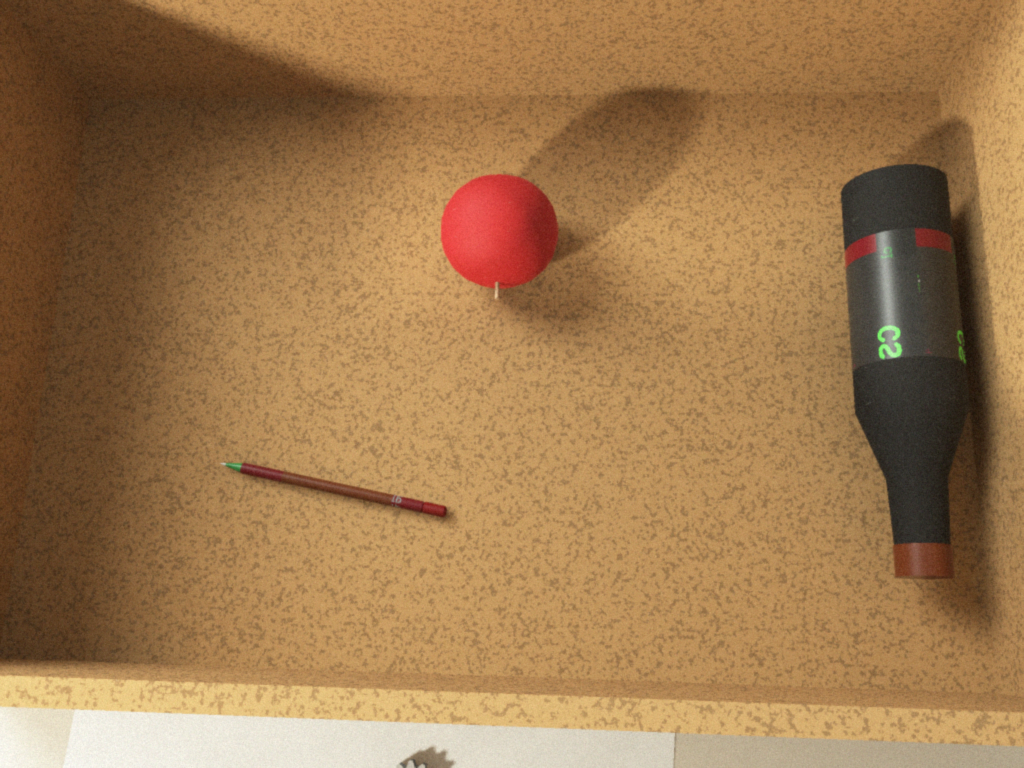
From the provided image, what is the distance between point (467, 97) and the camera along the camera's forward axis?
63.7 centimetres

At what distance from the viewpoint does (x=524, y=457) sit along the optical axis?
1.871ft

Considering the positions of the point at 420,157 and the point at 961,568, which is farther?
the point at 420,157

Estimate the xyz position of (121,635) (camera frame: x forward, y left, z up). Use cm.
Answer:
(55.8, 23.2, -14.9)

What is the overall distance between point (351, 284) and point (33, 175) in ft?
0.682

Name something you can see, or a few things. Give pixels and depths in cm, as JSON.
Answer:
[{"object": "pen", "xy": [339, 489], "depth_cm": 56.5}]

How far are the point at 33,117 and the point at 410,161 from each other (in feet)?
0.774

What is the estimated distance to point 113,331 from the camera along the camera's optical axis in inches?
24.00

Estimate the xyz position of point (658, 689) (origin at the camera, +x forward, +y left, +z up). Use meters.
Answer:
(0.446, -0.070, -0.145)

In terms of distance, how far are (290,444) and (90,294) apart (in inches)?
6.83

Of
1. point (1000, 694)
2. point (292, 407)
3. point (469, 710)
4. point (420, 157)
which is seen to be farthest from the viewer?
point (420, 157)

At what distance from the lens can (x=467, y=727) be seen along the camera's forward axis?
1.753 ft

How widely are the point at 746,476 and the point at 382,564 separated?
223mm

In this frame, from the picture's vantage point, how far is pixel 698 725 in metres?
0.368

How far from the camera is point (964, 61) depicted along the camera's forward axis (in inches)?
22.62

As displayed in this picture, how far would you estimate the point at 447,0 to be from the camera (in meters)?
0.542

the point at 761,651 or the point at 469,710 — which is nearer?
the point at 469,710

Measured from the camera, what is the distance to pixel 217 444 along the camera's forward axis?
23.03 inches
